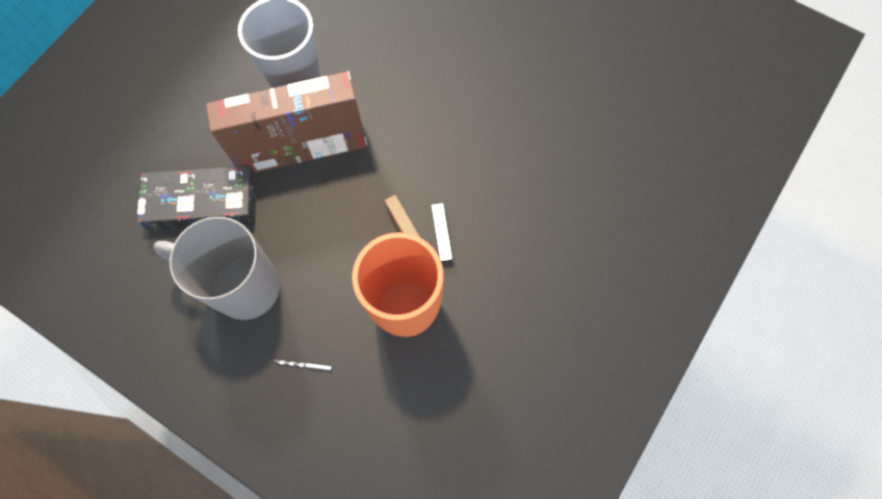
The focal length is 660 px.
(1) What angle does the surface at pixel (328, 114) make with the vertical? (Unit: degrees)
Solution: 0 deg
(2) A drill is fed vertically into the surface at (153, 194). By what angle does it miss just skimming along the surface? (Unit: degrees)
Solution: 90 deg
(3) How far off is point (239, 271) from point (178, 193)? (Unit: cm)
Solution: 10.6cm
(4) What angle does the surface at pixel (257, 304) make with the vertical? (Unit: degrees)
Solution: 3 deg
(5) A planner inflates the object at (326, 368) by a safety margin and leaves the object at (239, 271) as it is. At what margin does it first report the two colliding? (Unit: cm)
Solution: 5.0cm
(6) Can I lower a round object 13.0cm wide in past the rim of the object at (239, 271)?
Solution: nope
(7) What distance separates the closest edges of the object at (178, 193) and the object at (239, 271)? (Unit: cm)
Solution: 3.5cm
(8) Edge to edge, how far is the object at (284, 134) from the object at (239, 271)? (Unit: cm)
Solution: 9.1cm
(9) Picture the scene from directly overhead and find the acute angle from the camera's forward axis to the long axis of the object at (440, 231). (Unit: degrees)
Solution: 6 deg
